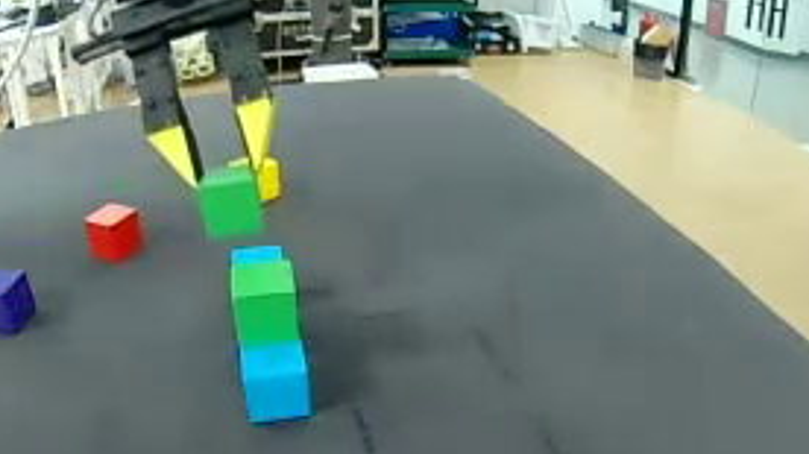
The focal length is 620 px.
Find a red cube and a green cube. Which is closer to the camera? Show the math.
Red cube: at (112, 229), depth ~ 41.0 cm
Green cube: at (265, 294), depth ~ 28.3 cm
Comparison: 28.3 < 41.0
Closer to the camera: green cube
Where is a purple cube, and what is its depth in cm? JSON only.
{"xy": [4, 294], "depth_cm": 33.7}
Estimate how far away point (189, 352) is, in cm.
33.9
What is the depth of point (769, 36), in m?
3.181
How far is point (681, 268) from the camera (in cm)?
41.1
